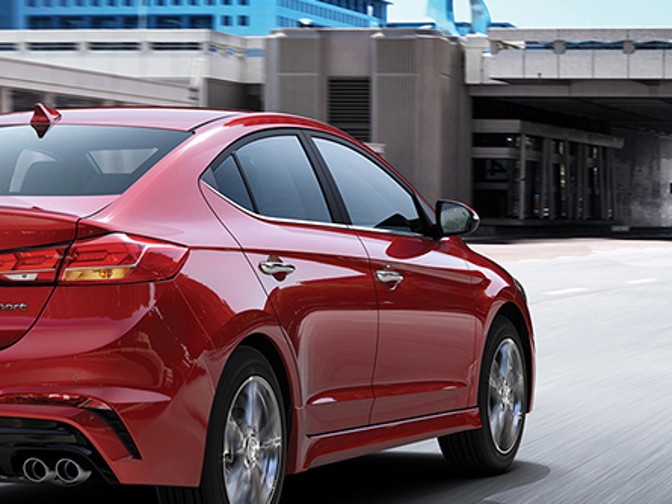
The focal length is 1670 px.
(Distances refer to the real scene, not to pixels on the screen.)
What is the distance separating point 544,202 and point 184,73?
45.6 feet

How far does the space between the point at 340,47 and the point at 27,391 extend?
48863mm

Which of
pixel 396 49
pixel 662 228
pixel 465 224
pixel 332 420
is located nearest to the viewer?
pixel 332 420

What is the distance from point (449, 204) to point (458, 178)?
4832 centimetres

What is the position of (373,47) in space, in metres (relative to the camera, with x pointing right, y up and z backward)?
(1.18, 6.44, -52.54)

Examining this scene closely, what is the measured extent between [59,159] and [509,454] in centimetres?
284

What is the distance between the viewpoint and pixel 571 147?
212 feet

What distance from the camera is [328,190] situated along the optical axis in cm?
612

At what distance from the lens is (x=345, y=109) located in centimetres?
5314

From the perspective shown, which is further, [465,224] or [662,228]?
[662,228]

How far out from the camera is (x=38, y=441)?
4.58 meters

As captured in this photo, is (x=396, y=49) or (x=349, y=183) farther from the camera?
(x=396, y=49)

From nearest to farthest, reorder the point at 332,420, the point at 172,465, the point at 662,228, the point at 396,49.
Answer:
the point at 172,465 → the point at 332,420 → the point at 396,49 → the point at 662,228

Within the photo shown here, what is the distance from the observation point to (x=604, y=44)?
51.7m

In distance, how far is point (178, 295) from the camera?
4819 mm

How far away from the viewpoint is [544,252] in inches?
1535

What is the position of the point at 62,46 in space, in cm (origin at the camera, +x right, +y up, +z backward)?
(-1085, 819, -6555)

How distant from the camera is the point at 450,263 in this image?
676cm

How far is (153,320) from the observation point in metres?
4.73

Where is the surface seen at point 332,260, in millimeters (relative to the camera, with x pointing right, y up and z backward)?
(-11, -29, -5786)

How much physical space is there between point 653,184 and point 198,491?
74.8m

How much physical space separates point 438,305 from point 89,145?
5.88 feet
